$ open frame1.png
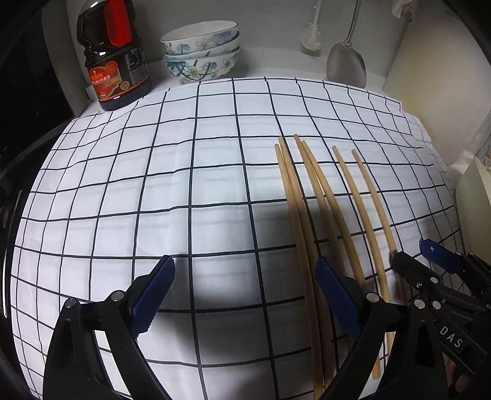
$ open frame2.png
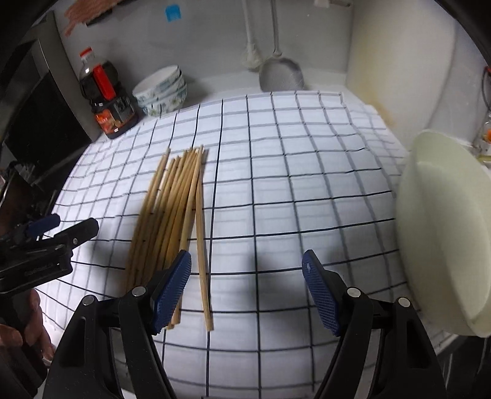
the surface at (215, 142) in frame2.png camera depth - 284 millimeters
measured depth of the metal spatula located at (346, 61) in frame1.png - 220 millimeters
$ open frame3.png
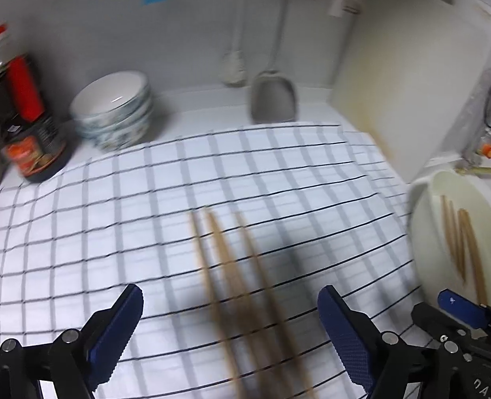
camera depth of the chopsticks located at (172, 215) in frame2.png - 218 millimeters
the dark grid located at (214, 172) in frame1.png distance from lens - 162 millimeters
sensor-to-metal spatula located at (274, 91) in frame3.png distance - 371 millimeters
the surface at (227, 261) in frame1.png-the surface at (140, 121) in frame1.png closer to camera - the surface at (227, 261) in frame1.png
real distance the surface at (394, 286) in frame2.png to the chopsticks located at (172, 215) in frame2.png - 268 millimeters
